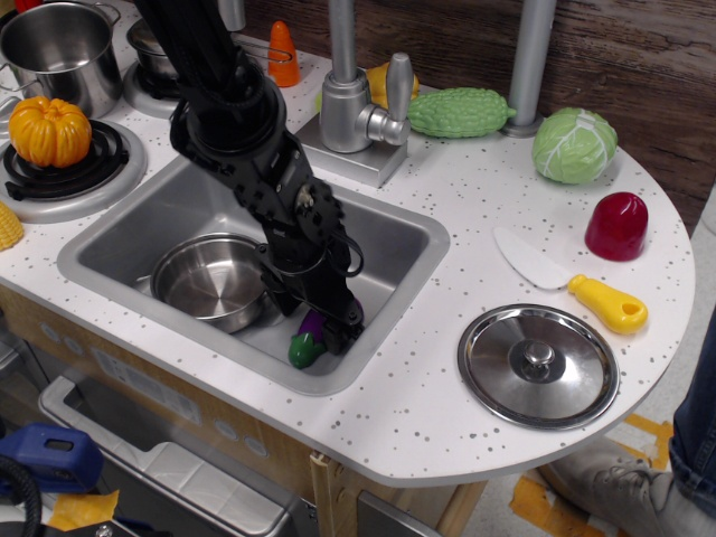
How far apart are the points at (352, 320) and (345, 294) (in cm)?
2.2
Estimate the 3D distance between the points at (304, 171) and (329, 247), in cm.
8.8
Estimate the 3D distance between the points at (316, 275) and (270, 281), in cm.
6.2
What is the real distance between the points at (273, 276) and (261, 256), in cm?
1.9
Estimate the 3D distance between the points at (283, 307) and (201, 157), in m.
0.222
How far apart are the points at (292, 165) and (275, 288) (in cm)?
17.1
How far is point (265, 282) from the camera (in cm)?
51.8
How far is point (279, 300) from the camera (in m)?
0.536
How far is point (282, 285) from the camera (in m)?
0.528
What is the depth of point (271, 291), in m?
0.524
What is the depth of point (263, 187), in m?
0.355
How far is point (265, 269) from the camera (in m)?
0.521
